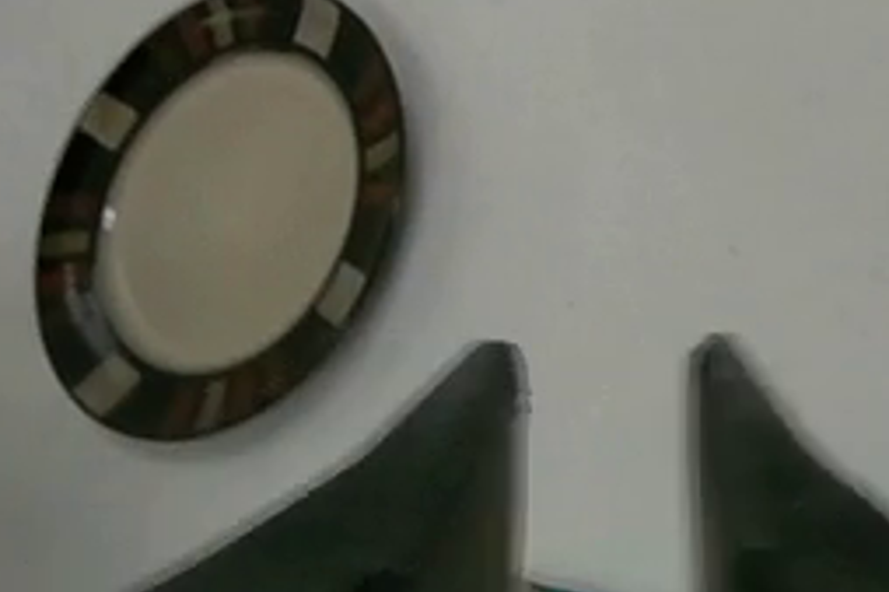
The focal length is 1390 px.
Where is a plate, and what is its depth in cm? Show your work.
Pixel: (218, 225)
Edge pixels: (96, 419), (345, 5)
Apparent span = sqrt((345 - 96)**2 + (419 - 5)**2) = 483 px
Real span ~ 22.0 cm
Distance = focal length * real span / apparent span = 1390 * 22.0 / 483 = 63.3 cm
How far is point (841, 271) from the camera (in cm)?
51.0
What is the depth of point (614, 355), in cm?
54.3
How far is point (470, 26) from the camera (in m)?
0.628
